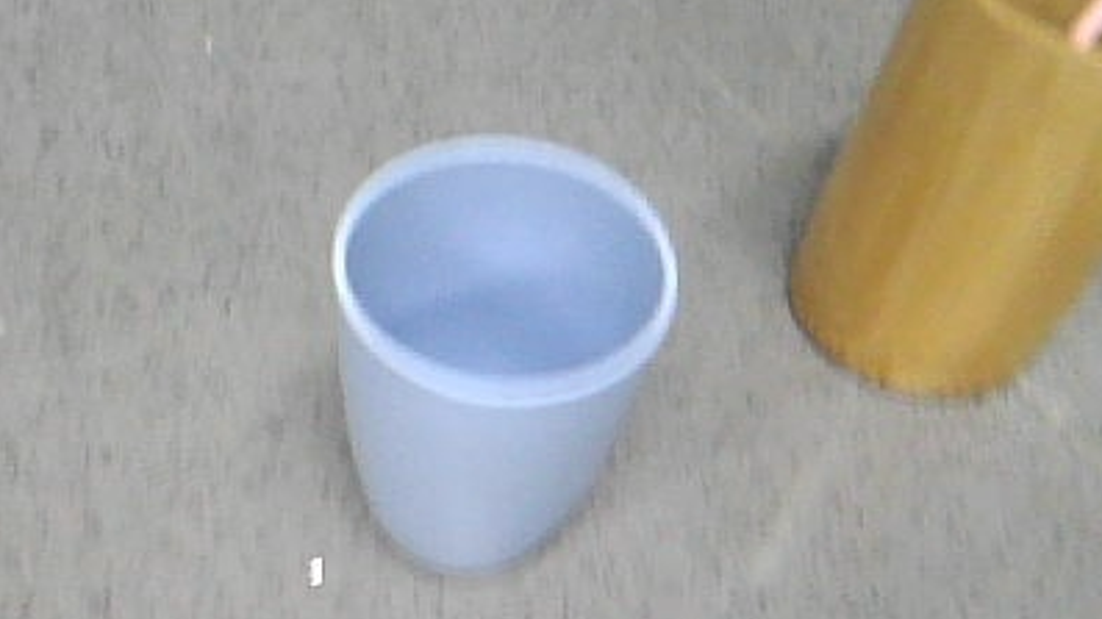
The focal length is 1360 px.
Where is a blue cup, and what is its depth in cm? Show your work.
Location: (506, 267)
Opposite edges: (497, 138), (523, 556)
Span in the image = √((523 − 497)² + (556 − 138)²) = 419 px
Physical span ≈ 11.0 cm
Depth = focal length × physical span ÷ span in the image = 1360 × 11.0 ÷ 419 = 35.7 cm
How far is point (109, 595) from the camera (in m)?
0.375
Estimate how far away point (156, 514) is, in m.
0.390
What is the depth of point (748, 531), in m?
0.395
